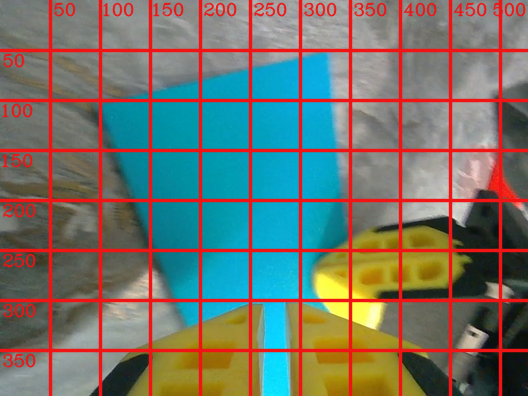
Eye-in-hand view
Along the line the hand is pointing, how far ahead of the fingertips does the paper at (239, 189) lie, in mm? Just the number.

42

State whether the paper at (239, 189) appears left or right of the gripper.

left

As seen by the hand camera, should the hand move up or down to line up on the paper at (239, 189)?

up

